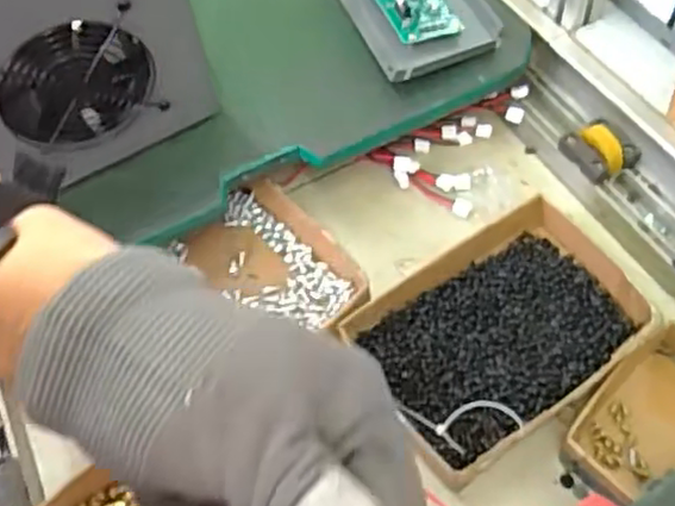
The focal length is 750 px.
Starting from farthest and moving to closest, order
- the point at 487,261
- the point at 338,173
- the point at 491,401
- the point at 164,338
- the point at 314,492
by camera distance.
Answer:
1. the point at 338,173
2. the point at 487,261
3. the point at 491,401
4. the point at 164,338
5. the point at 314,492

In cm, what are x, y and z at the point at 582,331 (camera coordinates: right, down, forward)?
(20.1, 6.3, 61.7)

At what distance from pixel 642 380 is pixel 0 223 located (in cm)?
50.5

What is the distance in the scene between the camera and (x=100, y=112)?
2.040ft

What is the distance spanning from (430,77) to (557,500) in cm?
37.0

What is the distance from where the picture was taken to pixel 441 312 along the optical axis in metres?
0.64

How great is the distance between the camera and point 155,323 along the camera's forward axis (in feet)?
0.74

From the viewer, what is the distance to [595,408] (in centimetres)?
58.3

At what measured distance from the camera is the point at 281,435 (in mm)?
207

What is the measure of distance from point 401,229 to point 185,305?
49.9 cm

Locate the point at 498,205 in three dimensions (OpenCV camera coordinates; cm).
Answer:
(15.4, -4.6, 70.9)

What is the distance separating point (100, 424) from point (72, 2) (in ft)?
1.29

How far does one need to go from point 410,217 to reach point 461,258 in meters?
0.10

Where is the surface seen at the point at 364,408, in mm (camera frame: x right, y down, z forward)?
(9, 45, 229)

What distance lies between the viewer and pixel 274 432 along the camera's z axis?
0.676ft

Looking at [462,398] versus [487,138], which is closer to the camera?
[462,398]

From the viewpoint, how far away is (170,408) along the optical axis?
21.3 centimetres

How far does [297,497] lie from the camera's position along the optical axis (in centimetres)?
20.2

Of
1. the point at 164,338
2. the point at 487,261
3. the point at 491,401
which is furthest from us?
the point at 487,261

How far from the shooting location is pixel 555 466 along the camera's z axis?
580mm

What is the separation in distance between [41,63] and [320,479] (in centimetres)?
45.5

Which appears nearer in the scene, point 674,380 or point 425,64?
point 674,380

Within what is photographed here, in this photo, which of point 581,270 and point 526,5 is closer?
point 581,270
